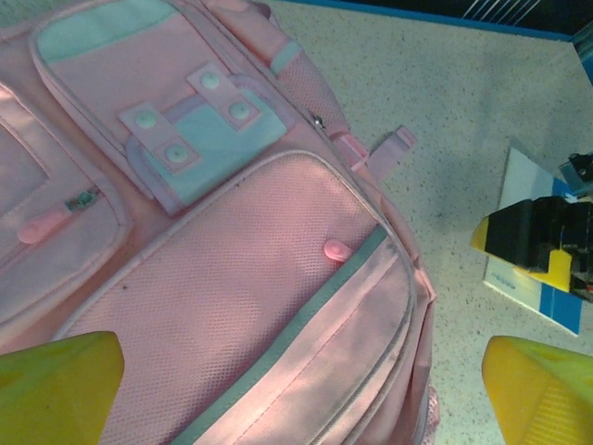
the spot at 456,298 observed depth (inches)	15
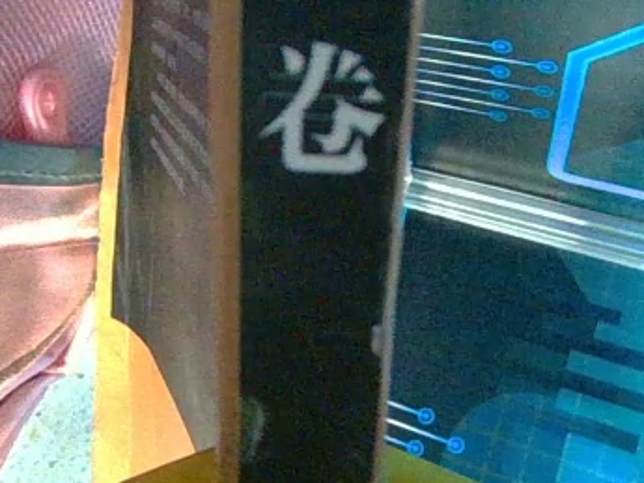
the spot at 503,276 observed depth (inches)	33
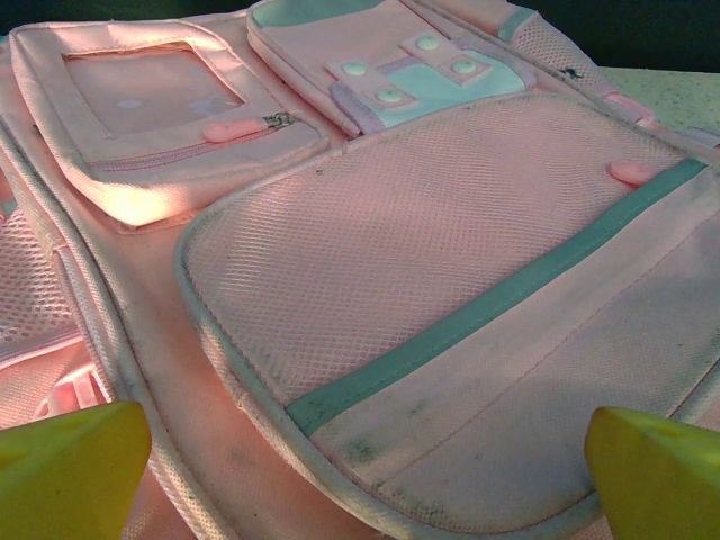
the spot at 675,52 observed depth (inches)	17
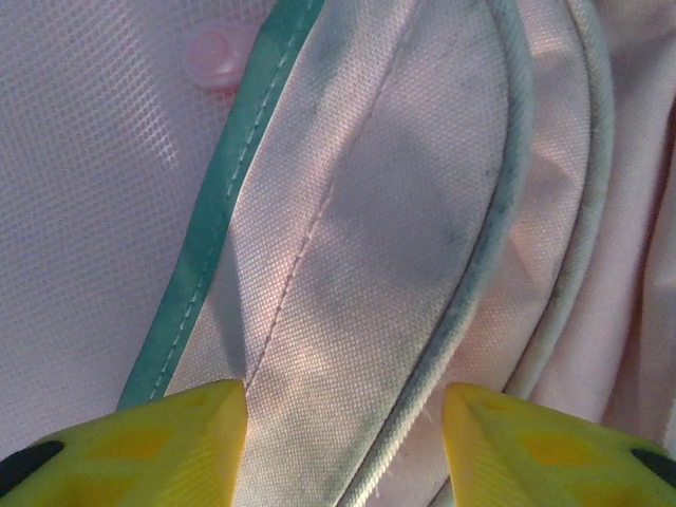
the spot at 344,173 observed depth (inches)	4
